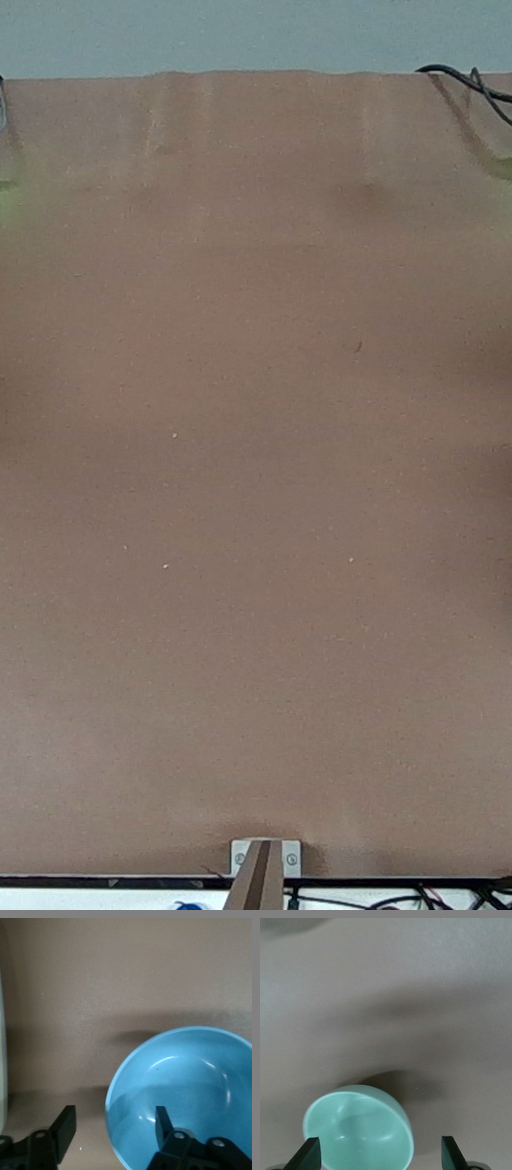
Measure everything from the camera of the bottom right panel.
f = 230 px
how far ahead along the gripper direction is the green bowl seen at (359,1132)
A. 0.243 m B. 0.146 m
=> B
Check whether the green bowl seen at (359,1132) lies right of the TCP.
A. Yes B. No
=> B
